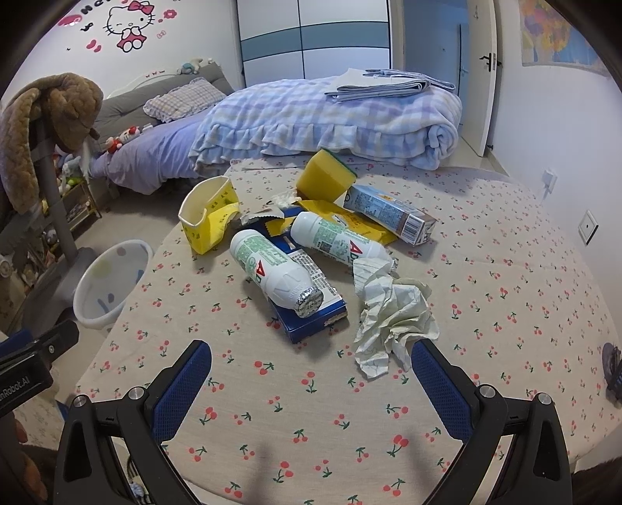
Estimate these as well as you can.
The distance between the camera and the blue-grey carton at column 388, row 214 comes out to 0.27 metres.
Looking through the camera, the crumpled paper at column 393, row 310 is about 0.18 metres away.
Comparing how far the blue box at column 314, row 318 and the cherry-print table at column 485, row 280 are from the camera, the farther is the cherry-print table.
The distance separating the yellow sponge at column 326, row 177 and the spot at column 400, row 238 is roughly 0.12 metres.
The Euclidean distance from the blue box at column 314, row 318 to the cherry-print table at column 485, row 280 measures 0.22 metres.
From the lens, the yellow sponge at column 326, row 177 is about 0.28 metres away.
